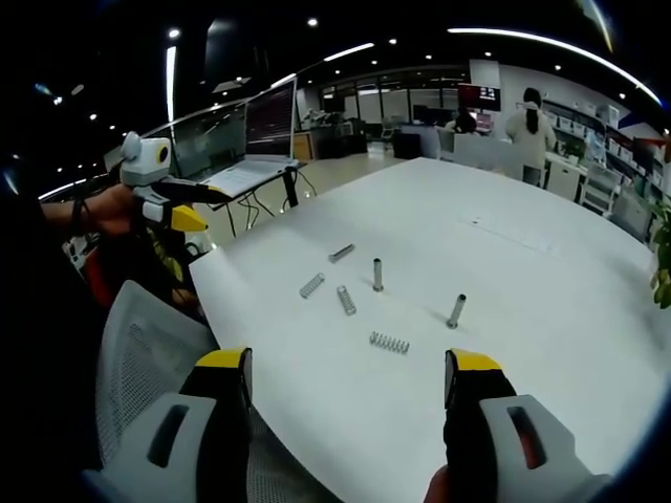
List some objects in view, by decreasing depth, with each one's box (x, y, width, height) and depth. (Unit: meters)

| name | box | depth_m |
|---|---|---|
| black monitor | [324, 94, 21, 19] | 4.705 |
| white chair | [381, 116, 23, 25] | 4.667 |
| black monitor | [458, 84, 43, 27] | 2.170 |
| white chair | [435, 127, 20, 34] | 1.900 |
| metal spring | [299, 272, 26, 27] | 0.377 |
| metal bolt | [373, 258, 11, 34] | 0.350 |
| metal spring | [337, 285, 19, 30] | 0.334 |
| metal spring | [370, 331, 40, 23] | 0.277 |
| metal bolt | [447, 294, 20, 35] | 0.271 |

